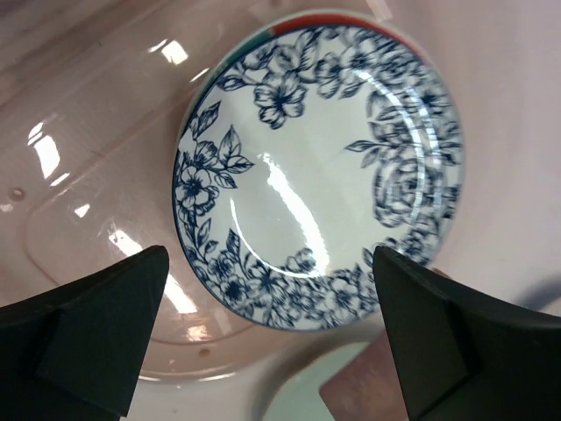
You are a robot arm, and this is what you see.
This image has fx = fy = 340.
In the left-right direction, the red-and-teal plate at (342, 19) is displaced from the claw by 4.2 cm to the right.
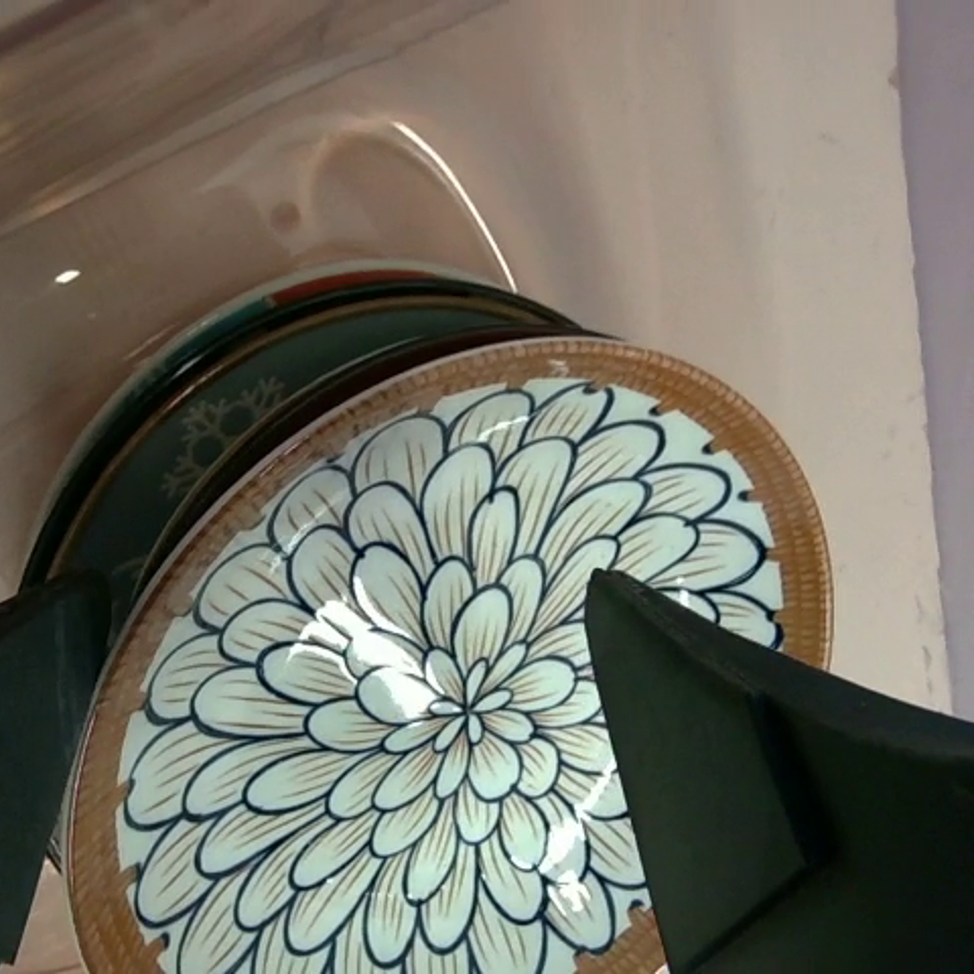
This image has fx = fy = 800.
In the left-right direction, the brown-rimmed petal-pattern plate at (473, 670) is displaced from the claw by 3.1 cm to the right.
